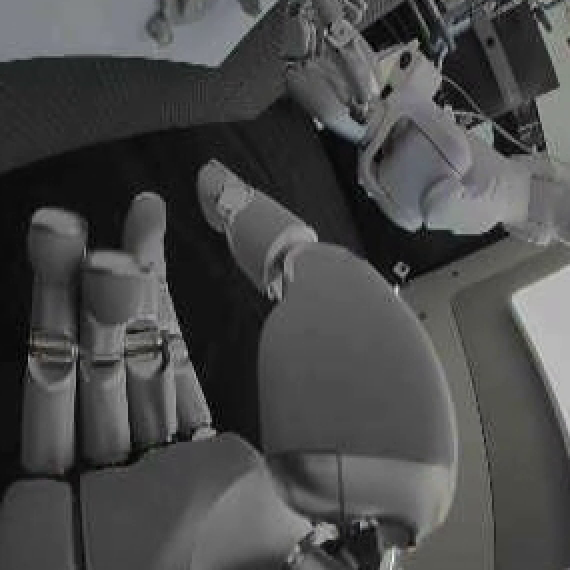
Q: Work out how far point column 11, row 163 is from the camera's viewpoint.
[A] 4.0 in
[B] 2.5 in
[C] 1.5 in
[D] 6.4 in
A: D
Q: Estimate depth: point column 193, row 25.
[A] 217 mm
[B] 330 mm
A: A
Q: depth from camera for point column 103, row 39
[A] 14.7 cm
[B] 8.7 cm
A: A
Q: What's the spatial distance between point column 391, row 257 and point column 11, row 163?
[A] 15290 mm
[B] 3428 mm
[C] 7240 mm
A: B
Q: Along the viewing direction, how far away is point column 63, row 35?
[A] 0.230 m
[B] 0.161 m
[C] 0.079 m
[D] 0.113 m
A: D
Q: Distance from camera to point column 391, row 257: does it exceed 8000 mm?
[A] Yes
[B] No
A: B
